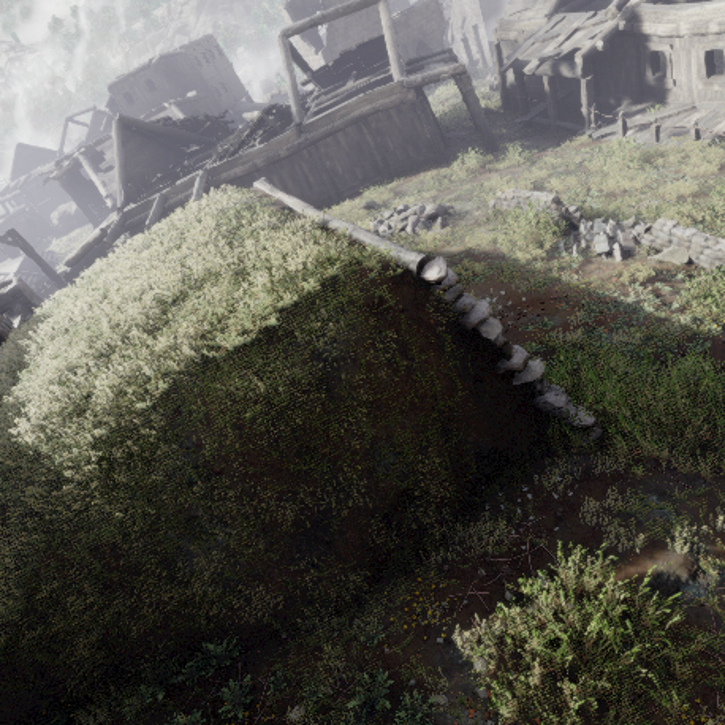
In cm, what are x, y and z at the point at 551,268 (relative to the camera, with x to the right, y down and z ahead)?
(420, -209, 1082)

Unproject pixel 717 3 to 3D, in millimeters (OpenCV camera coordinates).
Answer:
(10522, -10619, 13821)

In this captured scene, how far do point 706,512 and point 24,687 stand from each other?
282 inches

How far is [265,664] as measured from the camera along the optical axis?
5.27 meters

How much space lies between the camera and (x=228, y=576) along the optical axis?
18.1ft

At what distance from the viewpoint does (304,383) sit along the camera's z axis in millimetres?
5619

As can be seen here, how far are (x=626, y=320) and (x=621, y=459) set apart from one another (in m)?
3.42

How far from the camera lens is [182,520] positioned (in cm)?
550

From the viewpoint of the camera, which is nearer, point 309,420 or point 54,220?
point 309,420

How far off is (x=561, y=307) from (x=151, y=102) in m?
46.5

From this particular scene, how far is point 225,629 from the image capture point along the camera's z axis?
5.44 meters

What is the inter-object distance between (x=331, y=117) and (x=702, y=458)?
19062 mm

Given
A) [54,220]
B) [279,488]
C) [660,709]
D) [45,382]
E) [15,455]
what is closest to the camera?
[660,709]

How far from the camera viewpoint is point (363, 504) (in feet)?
18.7

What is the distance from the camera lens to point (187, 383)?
5.82m

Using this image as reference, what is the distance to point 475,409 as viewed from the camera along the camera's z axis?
601 cm

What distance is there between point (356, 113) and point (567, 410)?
58.4 ft

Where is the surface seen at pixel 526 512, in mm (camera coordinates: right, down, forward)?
(1926, 1737, 5835)

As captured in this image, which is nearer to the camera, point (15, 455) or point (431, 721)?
point (431, 721)

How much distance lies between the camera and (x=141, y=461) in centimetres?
558

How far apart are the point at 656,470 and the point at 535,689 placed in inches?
117

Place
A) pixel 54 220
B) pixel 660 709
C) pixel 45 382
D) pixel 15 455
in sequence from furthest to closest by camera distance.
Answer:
1. pixel 54 220
2. pixel 45 382
3. pixel 15 455
4. pixel 660 709

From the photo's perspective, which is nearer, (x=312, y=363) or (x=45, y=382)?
(x=312, y=363)
